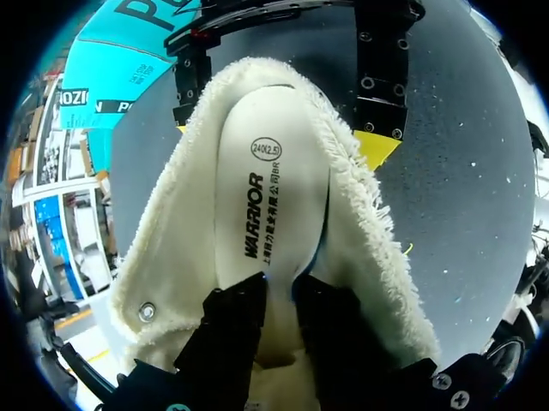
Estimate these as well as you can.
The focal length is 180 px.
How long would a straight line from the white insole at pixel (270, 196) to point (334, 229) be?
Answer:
around 1.4 inches
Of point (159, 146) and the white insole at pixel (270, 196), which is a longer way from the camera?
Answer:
point (159, 146)
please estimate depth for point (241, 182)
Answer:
around 3.6 inches
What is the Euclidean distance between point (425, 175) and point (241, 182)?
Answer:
around 4.1 inches
